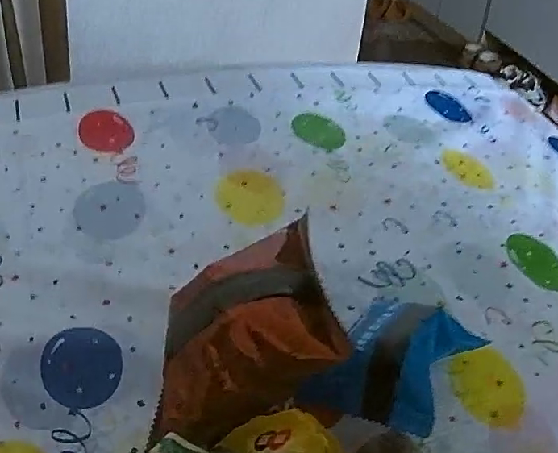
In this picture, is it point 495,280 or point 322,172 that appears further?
point 322,172

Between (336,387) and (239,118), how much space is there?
0.787 ft

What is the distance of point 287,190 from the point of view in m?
0.38

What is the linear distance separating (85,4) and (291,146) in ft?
2.47

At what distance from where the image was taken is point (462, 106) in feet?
1.67

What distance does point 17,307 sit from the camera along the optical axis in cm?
27.6

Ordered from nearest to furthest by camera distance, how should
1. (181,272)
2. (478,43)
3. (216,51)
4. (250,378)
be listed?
(250,378)
(181,272)
(216,51)
(478,43)

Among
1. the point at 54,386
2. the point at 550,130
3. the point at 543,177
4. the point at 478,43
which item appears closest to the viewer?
the point at 54,386

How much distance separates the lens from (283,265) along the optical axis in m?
0.23

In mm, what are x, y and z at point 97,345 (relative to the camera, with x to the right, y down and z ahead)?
(-84, 55, 267)

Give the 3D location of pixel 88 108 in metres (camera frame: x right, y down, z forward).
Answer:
(-0.134, -0.090, 0.421)

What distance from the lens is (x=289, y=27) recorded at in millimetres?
1202

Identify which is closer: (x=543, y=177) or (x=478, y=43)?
(x=543, y=177)

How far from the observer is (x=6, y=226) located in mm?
320

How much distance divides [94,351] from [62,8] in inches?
29.74

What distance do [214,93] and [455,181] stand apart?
18.9 centimetres

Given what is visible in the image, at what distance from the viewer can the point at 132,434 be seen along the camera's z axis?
23.6 cm

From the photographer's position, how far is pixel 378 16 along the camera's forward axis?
2.70 m

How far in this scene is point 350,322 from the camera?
11.97 inches

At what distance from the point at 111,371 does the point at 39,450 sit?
5.0 centimetres

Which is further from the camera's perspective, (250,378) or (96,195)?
(96,195)

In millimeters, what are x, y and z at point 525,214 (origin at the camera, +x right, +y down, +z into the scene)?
(177, -15, 406)

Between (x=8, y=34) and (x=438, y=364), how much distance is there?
0.83m
